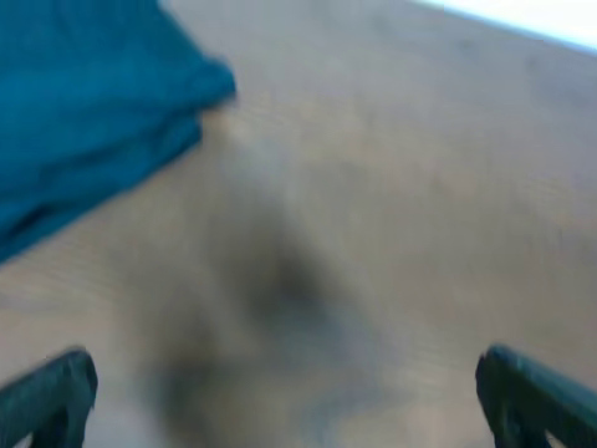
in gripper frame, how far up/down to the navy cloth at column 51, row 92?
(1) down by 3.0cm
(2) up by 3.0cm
(2) up by 3.0cm
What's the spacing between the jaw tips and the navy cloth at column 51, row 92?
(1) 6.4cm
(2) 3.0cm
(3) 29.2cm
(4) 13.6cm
(3) 29.2cm
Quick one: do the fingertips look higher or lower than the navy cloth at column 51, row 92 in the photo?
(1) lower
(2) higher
(1) lower
